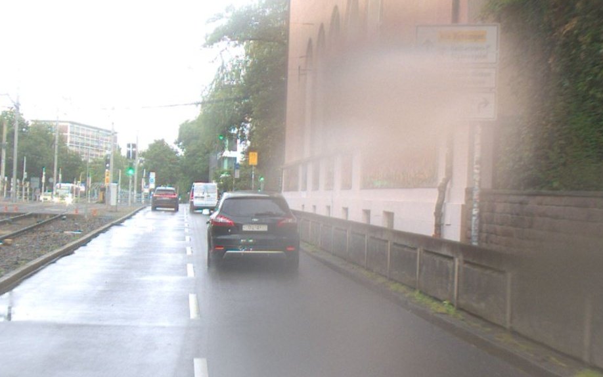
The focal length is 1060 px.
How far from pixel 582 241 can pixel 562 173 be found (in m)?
2.31

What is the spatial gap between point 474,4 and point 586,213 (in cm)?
766

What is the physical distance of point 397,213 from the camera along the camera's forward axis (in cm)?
2673

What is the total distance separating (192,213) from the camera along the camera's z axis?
66430 mm

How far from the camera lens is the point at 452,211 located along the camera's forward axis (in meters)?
21.4

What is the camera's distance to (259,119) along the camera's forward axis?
66412mm

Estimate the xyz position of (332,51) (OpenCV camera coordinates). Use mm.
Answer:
(1212, -5135, 41692)

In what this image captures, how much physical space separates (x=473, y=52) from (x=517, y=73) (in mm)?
2690

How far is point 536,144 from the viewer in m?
17.8

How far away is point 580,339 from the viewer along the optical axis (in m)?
9.29

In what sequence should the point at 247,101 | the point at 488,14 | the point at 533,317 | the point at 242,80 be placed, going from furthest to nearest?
1. the point at 242,80
2. the point at 247,101
3. the point at 488,14
4. the point at 533,317

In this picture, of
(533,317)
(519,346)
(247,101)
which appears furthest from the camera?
(247,101)

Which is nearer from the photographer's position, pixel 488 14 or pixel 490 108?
pixel 490 108

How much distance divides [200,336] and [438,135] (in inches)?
500

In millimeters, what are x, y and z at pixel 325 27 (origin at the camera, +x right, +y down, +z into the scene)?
(964, -6258, 43345)

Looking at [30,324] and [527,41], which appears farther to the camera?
[527,41]

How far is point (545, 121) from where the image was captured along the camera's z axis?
1708 centimetres

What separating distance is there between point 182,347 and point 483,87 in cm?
1015

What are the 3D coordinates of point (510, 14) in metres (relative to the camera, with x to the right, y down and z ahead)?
(4.17, -3.31, 21.27)

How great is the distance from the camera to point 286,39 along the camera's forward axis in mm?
64182

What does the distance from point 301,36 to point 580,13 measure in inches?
1488

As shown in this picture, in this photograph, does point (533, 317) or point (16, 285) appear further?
point (16, 285)

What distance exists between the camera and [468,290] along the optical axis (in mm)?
12831
